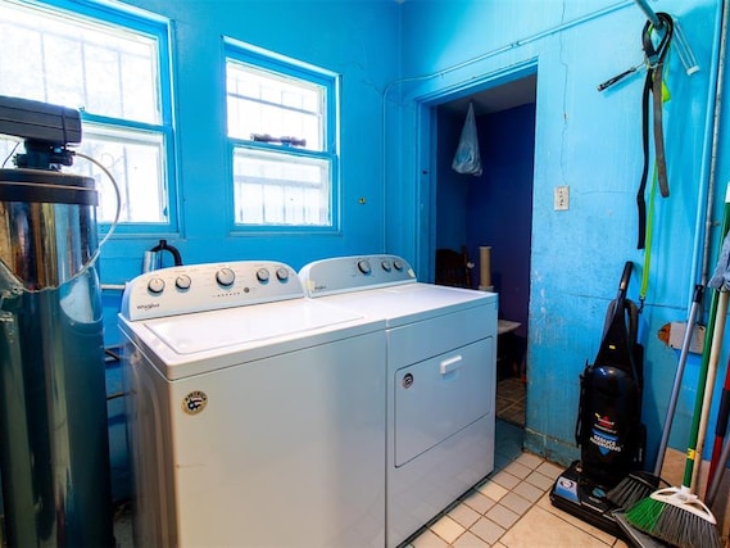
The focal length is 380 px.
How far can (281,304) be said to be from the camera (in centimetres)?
156

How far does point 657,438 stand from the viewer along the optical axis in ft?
5.36

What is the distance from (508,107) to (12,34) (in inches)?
121

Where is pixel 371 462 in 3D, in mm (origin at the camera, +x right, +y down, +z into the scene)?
(23, 653, 1323)

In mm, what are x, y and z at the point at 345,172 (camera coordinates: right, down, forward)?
(-115, -616, 2324)

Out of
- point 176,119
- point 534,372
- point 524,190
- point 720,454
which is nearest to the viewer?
point 720,454

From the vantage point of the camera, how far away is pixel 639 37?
5.15 feet

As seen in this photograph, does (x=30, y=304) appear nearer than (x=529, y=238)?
Yes

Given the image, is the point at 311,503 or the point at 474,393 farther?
the point at 474,393

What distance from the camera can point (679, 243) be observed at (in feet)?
5.02

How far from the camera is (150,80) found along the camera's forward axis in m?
1.72

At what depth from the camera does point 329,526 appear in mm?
1229

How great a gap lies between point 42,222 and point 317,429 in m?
0.94

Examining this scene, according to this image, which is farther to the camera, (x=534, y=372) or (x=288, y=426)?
(x=534, y=372)

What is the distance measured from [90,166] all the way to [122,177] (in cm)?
12

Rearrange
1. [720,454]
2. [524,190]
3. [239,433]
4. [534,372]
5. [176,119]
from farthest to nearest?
1. [524,190]
2. [534,372]
3. [176,119]
4. [720,454]
5. [239,433]

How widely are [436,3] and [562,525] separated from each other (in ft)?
9.24

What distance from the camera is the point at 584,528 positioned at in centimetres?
154

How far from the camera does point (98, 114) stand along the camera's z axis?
5.18 ft

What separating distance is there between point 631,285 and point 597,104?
838 mm

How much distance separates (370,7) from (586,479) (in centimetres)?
281

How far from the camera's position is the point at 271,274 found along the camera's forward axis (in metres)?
1.61

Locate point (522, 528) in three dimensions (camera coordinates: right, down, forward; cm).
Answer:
(65, 104, 155)
